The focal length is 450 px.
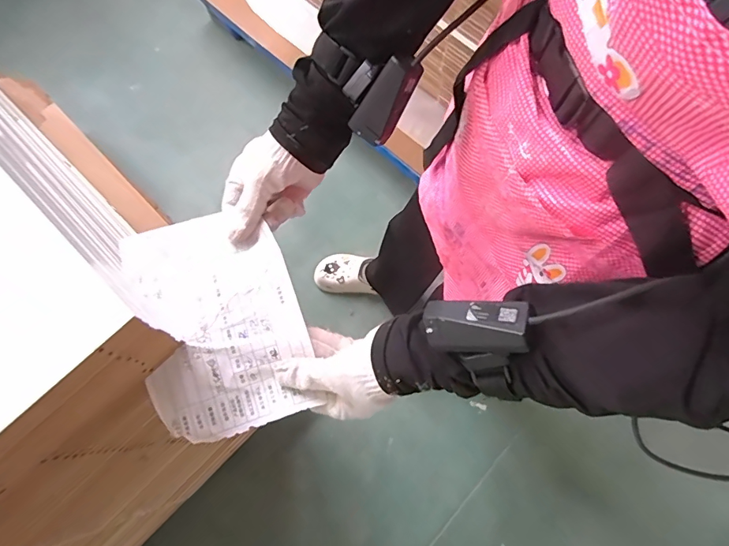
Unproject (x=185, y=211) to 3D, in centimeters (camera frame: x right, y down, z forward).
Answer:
(-55.9, -19.3, 138.9)

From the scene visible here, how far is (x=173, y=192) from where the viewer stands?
4.558 ft

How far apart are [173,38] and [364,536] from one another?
167.1cm

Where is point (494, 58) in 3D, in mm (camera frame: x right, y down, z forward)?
(104, -171, 356)

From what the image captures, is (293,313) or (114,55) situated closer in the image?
(293,313)

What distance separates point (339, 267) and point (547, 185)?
2.846 feet

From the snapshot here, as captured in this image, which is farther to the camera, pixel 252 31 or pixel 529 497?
pixel 252 31

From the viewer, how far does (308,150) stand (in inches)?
16.28

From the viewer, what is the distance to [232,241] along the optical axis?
0.43 metres

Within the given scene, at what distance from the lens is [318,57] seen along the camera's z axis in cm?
37.3

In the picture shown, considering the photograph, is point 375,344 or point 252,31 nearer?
point 375,344

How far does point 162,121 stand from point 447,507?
1434 mm

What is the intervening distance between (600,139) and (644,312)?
115 millimetres

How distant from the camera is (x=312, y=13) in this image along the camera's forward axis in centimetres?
154.6

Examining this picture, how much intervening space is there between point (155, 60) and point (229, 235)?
1451mm

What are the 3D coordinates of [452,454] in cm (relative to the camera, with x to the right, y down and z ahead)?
(20.8, 43.1, 105.6)

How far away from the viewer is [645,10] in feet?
0.55

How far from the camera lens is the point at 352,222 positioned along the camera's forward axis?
4.117ft

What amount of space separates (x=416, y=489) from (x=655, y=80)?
1012 millimetres

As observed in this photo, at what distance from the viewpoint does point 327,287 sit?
1193mm

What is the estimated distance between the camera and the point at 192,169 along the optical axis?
1433mm

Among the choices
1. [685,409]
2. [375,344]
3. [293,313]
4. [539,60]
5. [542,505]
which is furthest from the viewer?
[542,505]

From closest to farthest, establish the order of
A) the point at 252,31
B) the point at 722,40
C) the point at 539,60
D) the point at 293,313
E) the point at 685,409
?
1. the point at 722,40
2. the point at 685,409
3. the point at 539,60
4. the point at 293,313
5. the point at 252,31
